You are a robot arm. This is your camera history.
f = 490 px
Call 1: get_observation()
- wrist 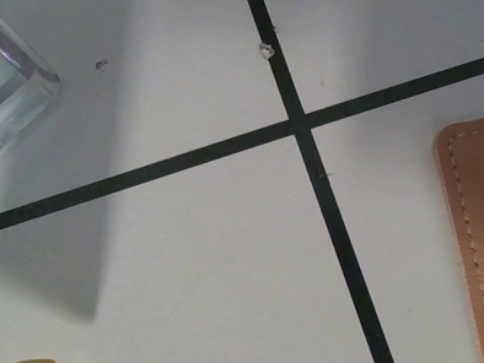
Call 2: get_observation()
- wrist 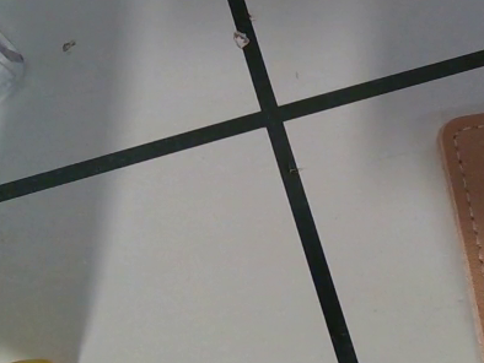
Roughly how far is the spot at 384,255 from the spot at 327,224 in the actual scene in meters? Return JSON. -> {"answer_m": 0.014}
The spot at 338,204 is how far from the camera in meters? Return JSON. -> {"answer_m": 0.105}
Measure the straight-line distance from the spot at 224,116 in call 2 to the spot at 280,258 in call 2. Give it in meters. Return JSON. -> {"answer_m": 0.035}
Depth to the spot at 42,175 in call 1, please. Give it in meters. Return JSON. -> {"answer_m": 0.120}
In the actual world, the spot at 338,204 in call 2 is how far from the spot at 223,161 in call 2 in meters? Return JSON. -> {"answer_m": 0.027}
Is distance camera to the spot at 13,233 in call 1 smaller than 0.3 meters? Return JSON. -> {"answer": true}
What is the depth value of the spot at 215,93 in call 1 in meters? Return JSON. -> {"answer_m": 0.119}
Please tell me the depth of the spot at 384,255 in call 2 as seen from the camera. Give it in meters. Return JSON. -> {"answer_m": 0.101}
